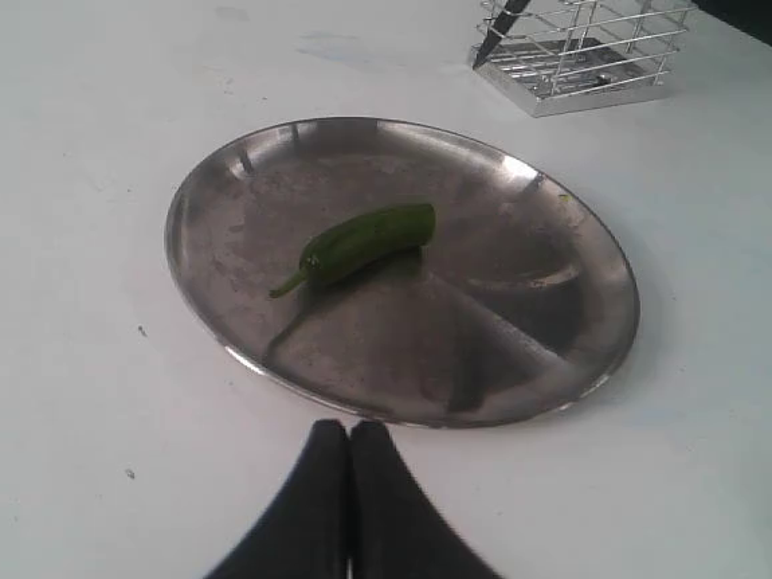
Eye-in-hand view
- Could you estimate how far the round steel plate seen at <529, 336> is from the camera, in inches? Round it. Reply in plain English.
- The distance between the lens and the round steel plate seen at <529, 336> is 13 in.
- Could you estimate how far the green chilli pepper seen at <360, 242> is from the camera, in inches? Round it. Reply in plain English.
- The distance between the lens and the green chilli pepper seen at <360, 242> is 13 in.
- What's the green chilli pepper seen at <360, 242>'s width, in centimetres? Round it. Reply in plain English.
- To grasp the green chilli pepper seen at <360, 242>, the gripper must open about 3 cm.
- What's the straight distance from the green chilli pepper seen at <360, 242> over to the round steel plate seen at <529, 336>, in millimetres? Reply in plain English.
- The distance of the green chilli pepper seen at <360, 242> from the round steel plate seen at <529, 336> is about 98 mm.
